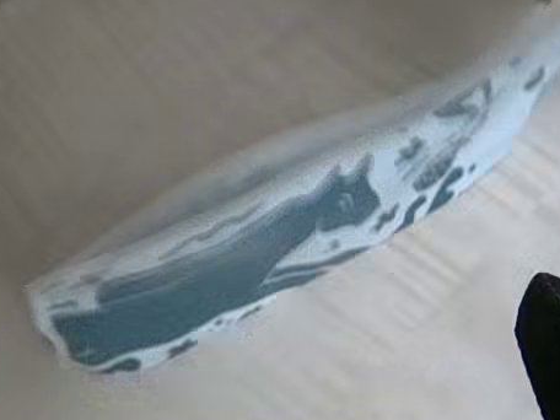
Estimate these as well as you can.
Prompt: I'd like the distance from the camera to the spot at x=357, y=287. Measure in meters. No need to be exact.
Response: 0.32m

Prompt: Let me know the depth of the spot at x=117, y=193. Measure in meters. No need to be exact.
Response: 0.32m

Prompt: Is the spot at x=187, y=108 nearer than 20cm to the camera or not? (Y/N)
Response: N

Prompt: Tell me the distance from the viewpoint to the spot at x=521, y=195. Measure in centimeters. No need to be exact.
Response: 35cm

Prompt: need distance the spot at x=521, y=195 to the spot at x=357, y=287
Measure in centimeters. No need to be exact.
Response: 8cm

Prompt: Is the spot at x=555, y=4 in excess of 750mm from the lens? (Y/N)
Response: N

